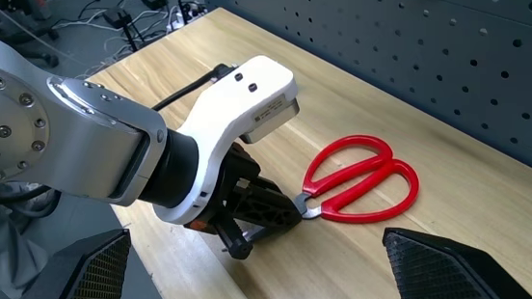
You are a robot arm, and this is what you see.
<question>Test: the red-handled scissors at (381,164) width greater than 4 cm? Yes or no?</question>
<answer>Yes</answer>
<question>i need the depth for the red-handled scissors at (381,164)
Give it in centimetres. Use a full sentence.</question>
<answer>The red-handled scissors at (381,164) sits 32.4 cm from the camera.</answer>
